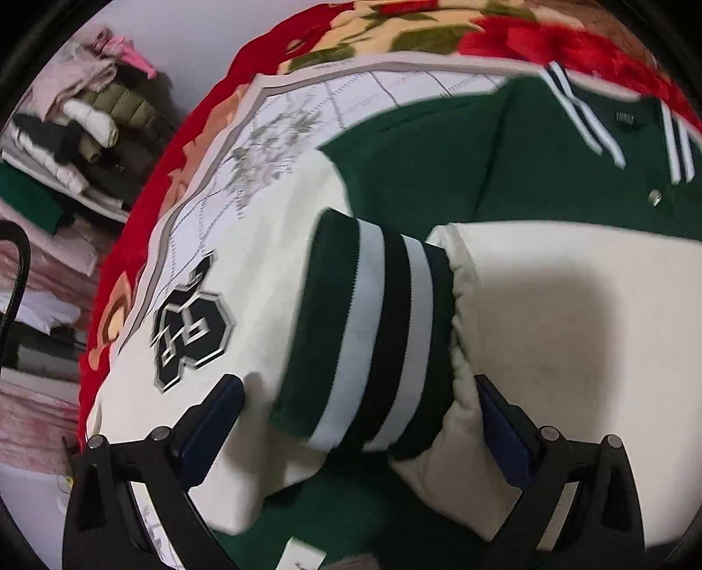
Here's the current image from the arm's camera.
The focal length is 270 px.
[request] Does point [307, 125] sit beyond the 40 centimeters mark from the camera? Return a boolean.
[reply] false
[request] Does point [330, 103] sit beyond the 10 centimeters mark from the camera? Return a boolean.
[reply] true
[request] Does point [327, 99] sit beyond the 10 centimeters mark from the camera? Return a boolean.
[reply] true
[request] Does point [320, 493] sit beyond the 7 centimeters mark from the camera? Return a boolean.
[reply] true
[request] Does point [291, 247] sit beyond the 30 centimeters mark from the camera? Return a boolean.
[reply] false
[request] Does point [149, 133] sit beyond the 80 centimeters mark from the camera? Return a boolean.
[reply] true
